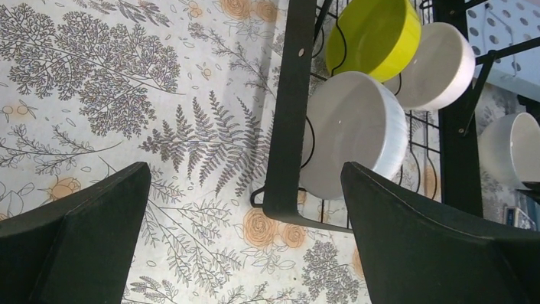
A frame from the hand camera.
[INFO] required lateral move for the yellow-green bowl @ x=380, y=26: Right
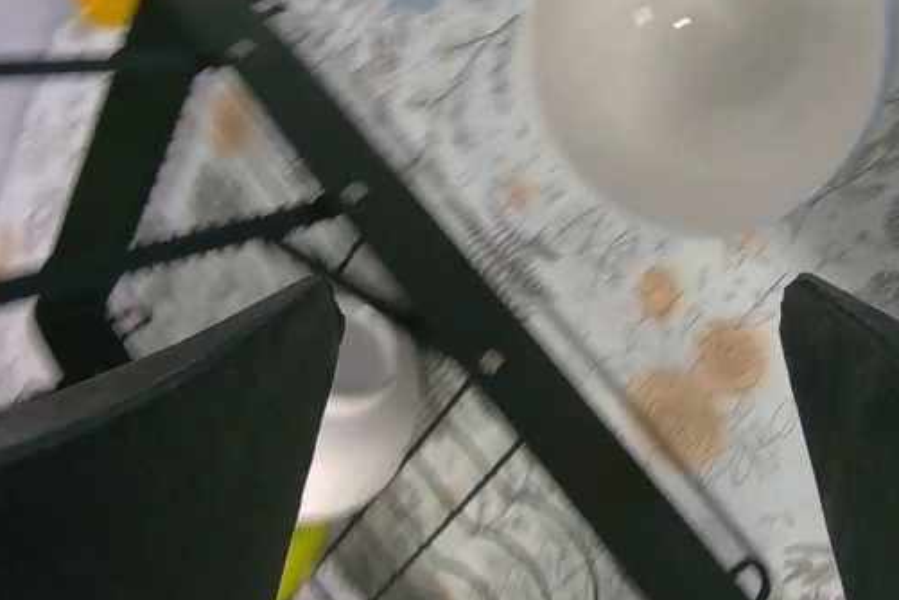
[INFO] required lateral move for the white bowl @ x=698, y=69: Right
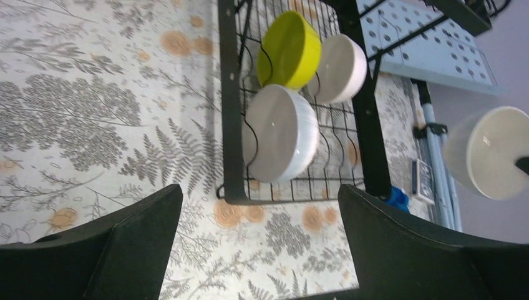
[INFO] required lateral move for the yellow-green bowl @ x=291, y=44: Right
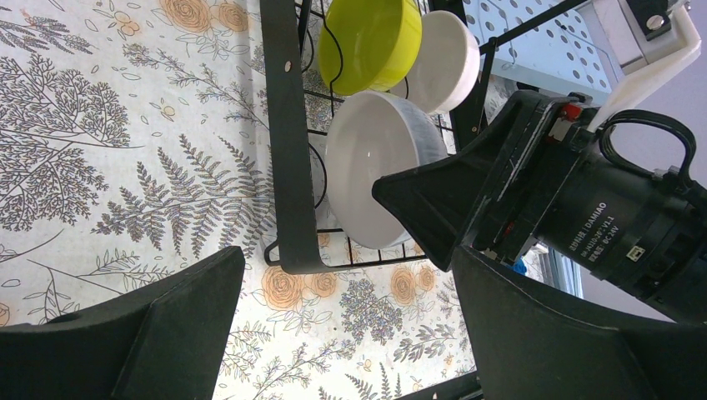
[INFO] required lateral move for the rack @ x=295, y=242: Left
